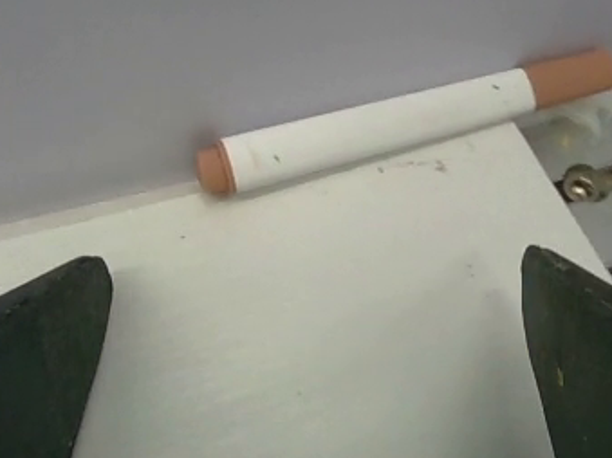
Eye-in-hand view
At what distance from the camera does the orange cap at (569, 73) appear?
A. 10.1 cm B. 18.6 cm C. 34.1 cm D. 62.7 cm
B
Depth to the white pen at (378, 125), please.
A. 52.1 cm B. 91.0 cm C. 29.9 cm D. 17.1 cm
D
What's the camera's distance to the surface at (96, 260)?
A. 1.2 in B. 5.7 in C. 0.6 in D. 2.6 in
B
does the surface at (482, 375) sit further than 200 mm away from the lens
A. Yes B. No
B
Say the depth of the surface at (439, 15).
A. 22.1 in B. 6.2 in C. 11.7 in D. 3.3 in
B
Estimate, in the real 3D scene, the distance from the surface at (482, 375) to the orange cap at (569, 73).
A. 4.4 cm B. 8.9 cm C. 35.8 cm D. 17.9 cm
B
